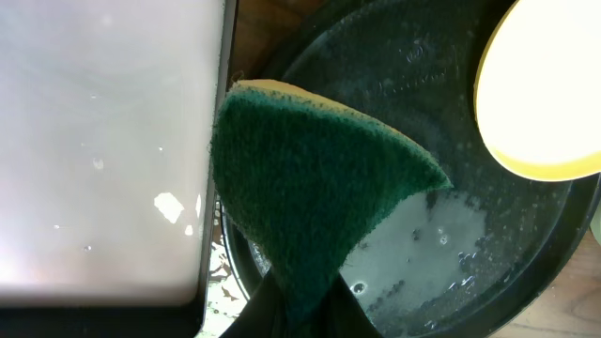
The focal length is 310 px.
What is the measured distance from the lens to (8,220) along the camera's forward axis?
0.663 ft

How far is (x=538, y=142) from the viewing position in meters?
0.27

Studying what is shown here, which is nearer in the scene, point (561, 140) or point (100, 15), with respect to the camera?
point (100, 15)

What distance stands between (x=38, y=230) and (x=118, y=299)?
0.250 ft

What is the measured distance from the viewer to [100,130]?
0.655 ft

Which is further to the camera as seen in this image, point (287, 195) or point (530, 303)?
point (530, 303)

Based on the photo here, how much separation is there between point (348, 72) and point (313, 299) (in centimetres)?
18.5

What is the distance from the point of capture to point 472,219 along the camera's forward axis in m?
0.29

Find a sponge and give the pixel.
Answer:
[310,178]

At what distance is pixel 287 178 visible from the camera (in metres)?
0.07

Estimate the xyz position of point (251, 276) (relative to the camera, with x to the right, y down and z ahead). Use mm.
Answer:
(-42, 85, 243)

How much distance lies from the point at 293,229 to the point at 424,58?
8.39 inches

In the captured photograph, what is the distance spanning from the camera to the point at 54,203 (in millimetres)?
206

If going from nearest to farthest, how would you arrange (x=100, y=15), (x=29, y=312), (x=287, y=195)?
(x=287, y=195) → (x=100, y=15) → (x=29, y=312)

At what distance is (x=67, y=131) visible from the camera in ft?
0.64

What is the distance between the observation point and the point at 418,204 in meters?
0.27

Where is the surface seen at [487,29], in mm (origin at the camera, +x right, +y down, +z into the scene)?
(147, -111, 240)

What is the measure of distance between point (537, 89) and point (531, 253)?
0.18 meters
